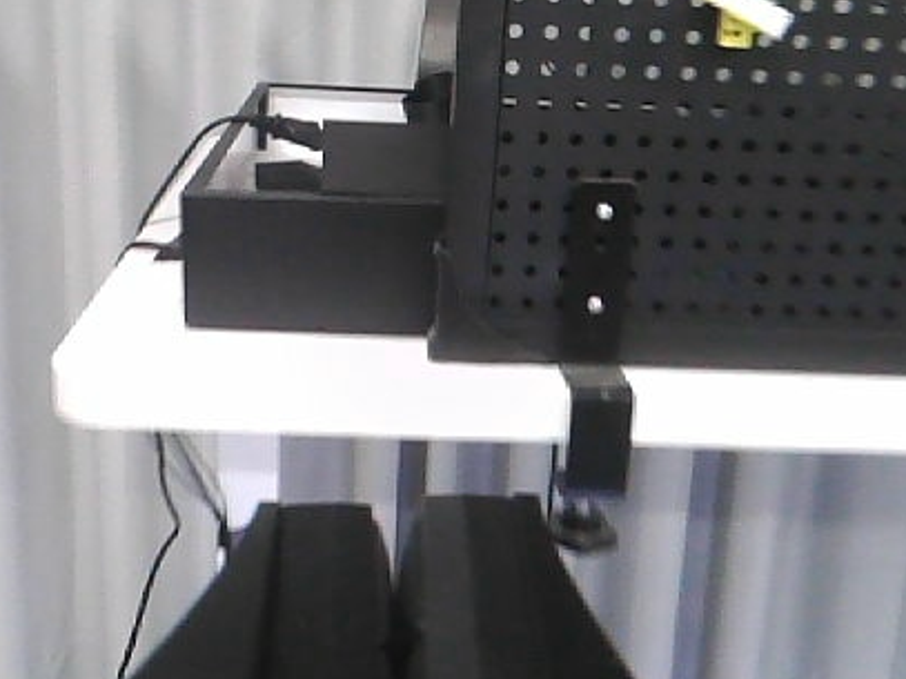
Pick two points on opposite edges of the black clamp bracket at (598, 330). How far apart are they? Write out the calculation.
Real span ≈ 17.8 cm
Edge pixels: (587, 551), (606, 182)
Span in pixels = √((606 - 587)² + (551 - 182)²) = 369 px
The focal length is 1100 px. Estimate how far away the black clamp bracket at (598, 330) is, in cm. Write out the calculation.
Depth = focal length × real span / span in pixels = 1100 × 17.8 / 369 = 53.1 cm
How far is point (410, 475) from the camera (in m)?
1.312
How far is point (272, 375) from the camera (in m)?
0.517
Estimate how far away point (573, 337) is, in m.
0.526
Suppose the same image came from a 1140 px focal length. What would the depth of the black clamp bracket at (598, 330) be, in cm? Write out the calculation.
Depth = focal length × real span / span in pixels = 1140 × 17.8 / 369 = 55.0 cm
